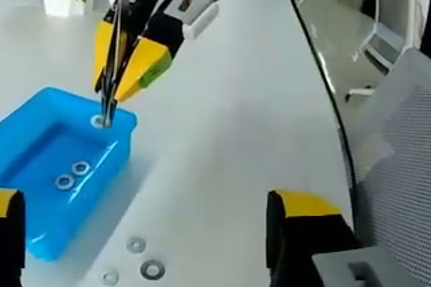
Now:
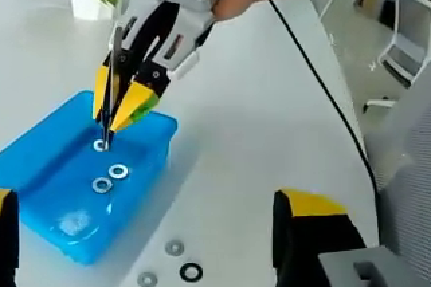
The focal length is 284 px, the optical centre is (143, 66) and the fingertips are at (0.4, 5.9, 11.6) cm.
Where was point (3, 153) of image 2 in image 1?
out of view
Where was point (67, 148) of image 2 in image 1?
[32, 145]
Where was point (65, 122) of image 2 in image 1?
[30, 119]
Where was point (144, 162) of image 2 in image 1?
[105, 160]
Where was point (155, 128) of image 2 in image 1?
[119, 124]
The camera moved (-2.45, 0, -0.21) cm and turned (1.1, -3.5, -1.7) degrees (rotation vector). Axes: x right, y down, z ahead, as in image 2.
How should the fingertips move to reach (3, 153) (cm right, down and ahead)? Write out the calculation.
Same point in image 1: out of view, so can't triangulate
Depth by eye ≈ 22.8 cm
Right of the camera ≈ -12.8 cm
Down from the camera ≈ 8.0 cm
Offset = (right, down, depth) − fingertips = (-12.8, 8.0, 22.8) − (0.4, 5.9, 11.6) = (-13.2, 2.1, 11.2) cm
If I closed now, would that point be between the fingertips? no
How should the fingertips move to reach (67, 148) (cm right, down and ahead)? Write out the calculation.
Same point in image 1: (32, 145)
Lens distortion: too large to triangulate
Depth by eye ≈ 30.2 cm
Right of the camera ≈ -8.5 cm
Down from the camera ≈ 9.3 cm
Offset = (right, down, depth) − fingertips = (-8.5, 9.3, 30.2) − (0.4, 5.9, 11.6) = (-8.9, 3.4, 18.6) cm
If I closed now, would that point be between the fingertips? no
